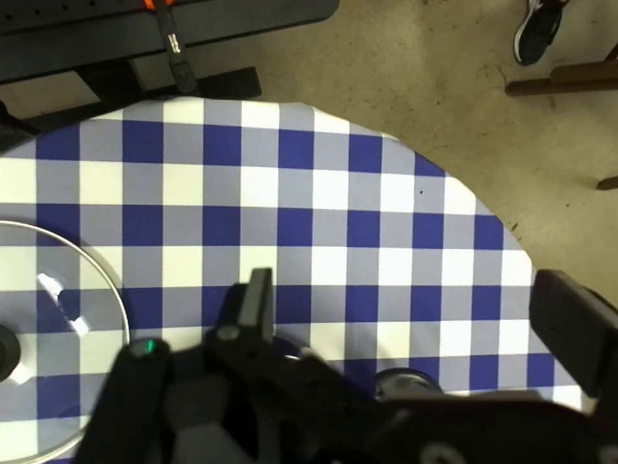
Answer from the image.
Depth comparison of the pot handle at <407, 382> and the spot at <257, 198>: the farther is the spot at <257, 198>.
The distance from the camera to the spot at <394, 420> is 3.2in.
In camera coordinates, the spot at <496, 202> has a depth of 55.4in.
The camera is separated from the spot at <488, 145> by 55.0in.
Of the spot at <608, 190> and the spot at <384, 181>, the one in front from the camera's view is the spot at <384, 181>.
